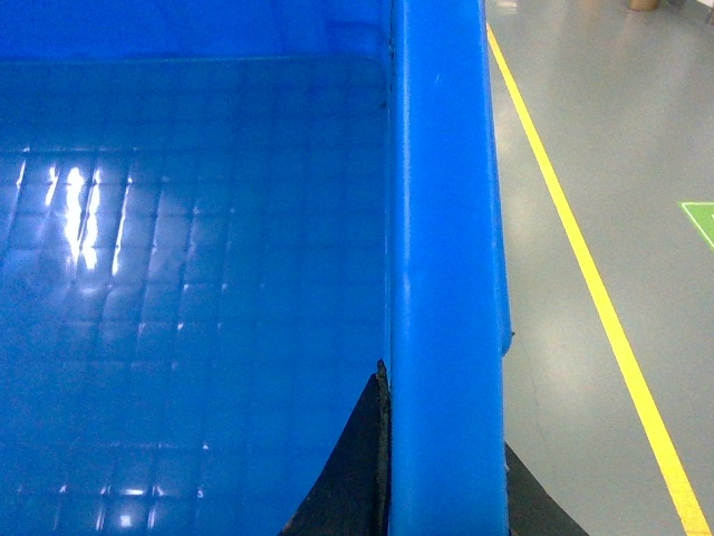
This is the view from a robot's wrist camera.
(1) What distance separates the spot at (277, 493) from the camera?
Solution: About 20.9 cm.
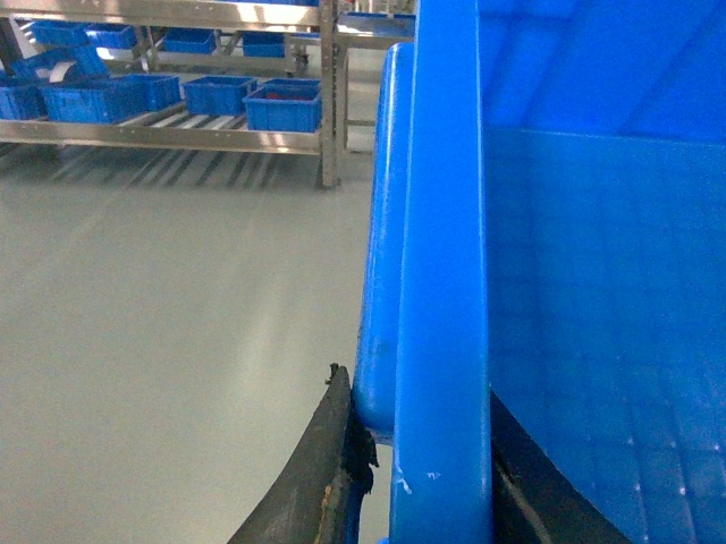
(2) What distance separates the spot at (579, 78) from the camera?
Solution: About 25.4 cm.
